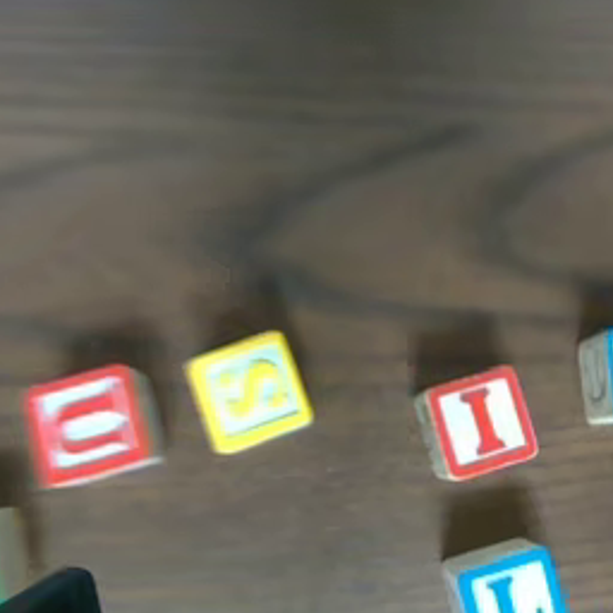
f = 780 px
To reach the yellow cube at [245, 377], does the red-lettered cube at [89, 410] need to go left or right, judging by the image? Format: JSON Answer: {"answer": "right"}
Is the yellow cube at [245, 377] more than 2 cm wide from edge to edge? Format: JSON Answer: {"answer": true}
